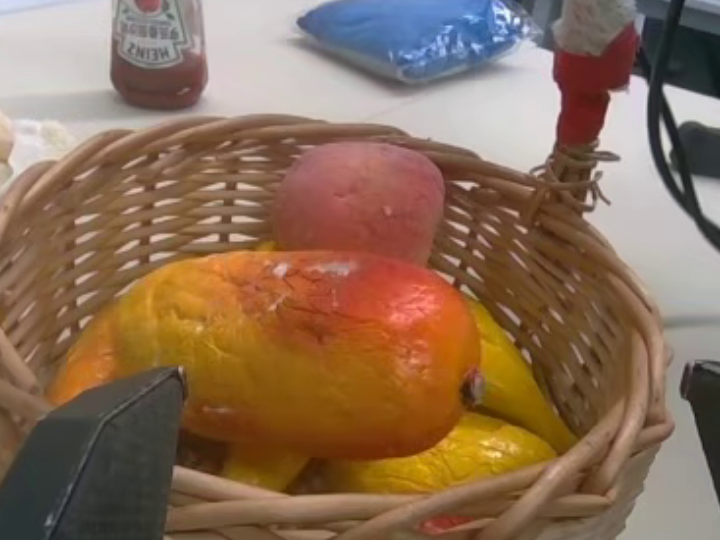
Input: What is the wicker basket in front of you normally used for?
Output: It is normally used for holding or carrying things such as fruit.
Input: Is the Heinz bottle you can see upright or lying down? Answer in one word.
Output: Upright
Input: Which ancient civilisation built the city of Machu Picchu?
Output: Machu Picchu was built by the Inca.
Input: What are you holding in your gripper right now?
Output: Nothing
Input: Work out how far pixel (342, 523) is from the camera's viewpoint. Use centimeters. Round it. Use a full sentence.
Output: Along the camera's viewing axis, pixel (342, 523) is 13 centimeters out.
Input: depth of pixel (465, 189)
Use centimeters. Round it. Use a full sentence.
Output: The scene depth at pixel (465, 189) is 28 centimeters.
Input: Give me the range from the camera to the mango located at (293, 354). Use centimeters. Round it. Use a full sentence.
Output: From the lens, the mango located at (293, 354) is about 19 centimeters away.
